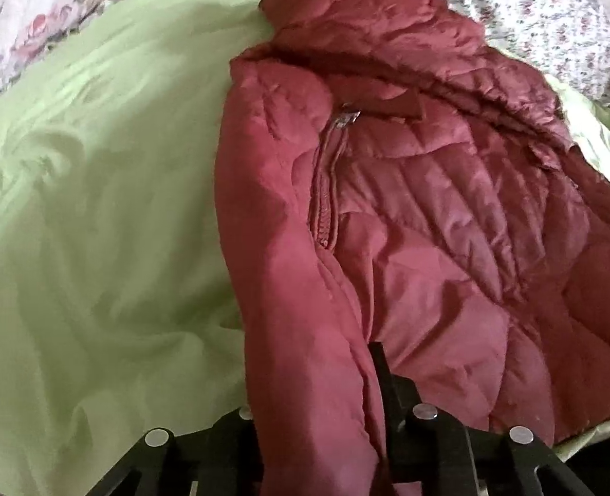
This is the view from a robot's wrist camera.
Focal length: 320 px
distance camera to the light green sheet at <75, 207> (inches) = 8
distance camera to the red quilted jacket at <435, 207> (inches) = 9
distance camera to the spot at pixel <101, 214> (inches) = 8
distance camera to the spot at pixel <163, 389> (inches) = 6
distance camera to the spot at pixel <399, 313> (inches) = 7
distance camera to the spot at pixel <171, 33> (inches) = 13
